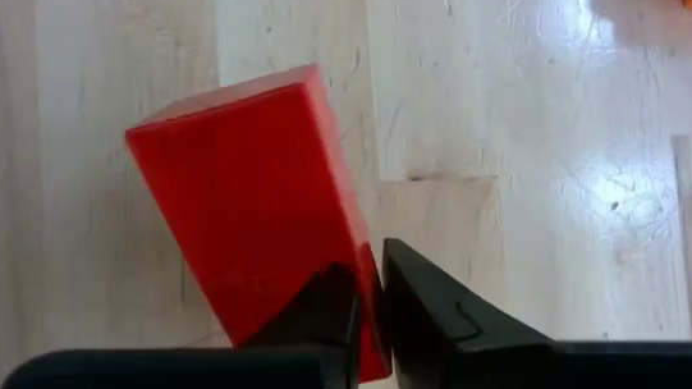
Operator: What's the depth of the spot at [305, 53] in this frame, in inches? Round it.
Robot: roughly 5 in
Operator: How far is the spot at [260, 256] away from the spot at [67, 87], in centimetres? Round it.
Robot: roughly 7 cm
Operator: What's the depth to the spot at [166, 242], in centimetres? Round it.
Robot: roughly 11 cm
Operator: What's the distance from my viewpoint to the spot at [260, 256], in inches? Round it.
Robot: roughly 3 in
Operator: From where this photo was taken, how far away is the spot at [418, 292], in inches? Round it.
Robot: roughly 3 in
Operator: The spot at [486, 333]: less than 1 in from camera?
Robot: no
